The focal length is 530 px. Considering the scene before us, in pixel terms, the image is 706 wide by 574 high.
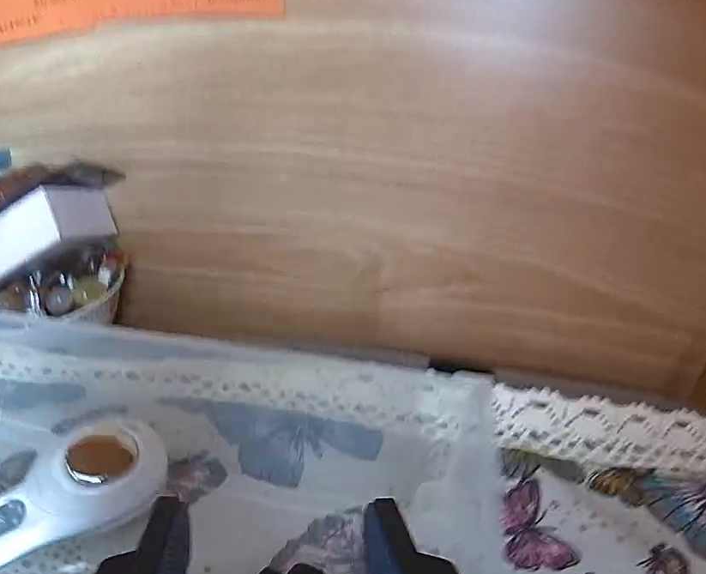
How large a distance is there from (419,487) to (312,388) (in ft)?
0.26

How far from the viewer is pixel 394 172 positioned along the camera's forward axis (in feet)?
1.01

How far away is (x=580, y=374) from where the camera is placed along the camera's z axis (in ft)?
1.14

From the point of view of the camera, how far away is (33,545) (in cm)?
16.6

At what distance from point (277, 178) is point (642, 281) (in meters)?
0.24

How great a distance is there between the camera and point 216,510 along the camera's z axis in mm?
213

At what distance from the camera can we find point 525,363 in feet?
1.15

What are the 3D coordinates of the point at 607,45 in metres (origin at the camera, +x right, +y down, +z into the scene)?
(0.145, -0.141, 0.252)

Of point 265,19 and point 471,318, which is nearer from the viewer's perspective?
point 265,19

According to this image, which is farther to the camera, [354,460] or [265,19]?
[265,19]

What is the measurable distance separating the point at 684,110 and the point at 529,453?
0.22 metres

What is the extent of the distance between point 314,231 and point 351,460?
14.5 centimetres

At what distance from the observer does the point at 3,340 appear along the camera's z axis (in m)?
0.25

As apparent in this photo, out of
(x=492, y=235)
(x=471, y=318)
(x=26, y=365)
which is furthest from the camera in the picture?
(x=471, y=318)

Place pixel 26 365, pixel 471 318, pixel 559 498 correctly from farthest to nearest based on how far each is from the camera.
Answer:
pixel 471 318 → pixel 26 365 → pixel 559 498

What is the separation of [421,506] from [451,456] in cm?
3.7

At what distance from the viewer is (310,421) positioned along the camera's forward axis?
26.7cm

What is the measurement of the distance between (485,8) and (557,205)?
121 mm

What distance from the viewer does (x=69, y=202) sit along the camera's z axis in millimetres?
283

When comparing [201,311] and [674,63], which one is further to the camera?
[201,311]

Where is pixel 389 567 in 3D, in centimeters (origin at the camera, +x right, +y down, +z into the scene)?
(0.8, 5.0, 8.7)

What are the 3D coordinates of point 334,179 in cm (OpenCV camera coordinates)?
(-1.0, -6.4, 31.2)

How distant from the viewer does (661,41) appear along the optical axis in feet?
0.80
